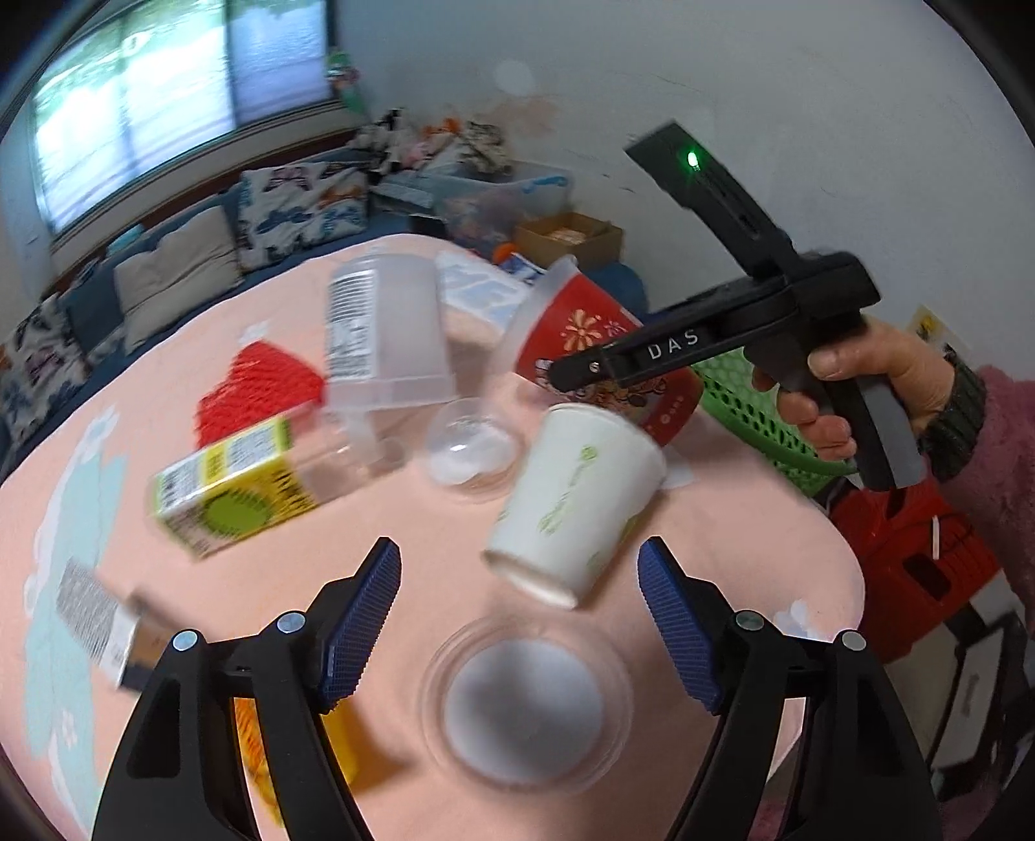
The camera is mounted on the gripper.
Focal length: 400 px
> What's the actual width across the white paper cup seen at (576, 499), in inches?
Approximately 2.2 inches.
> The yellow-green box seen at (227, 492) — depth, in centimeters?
I'd say 17.9 centimeters.
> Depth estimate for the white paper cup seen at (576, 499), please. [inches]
The depth is 6.7 inches.
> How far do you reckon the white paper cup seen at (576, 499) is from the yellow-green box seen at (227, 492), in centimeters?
Somewhere around 18.8 centimeters.
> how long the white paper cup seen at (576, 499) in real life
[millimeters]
Best guess, 101 millimeters.
